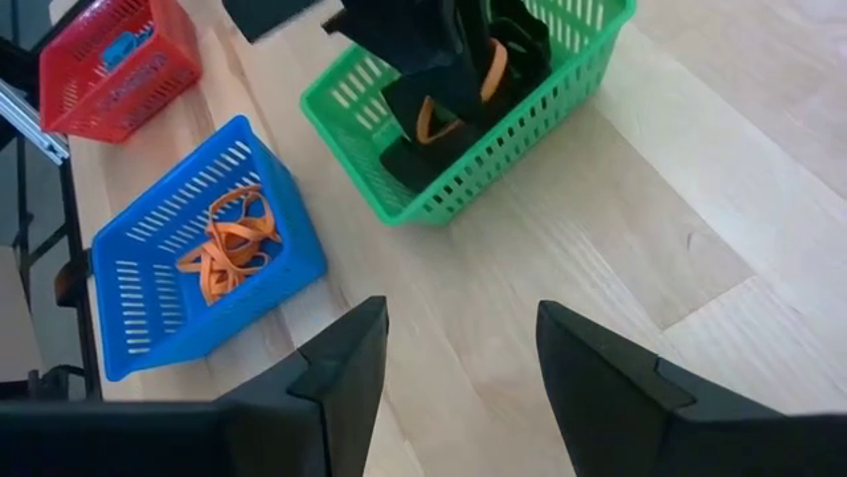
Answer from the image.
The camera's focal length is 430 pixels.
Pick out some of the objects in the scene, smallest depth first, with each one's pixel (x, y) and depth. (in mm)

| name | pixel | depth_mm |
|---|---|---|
| green plastic basket | [347, 107] | 265 |
| orange rubber strap | [232, 253] | 290 |
| blue plastic basket | [152, 314] | 303 |
| blue object | [125, 44] | 403 |
| red plastic basket | [80, 97] | 425 |

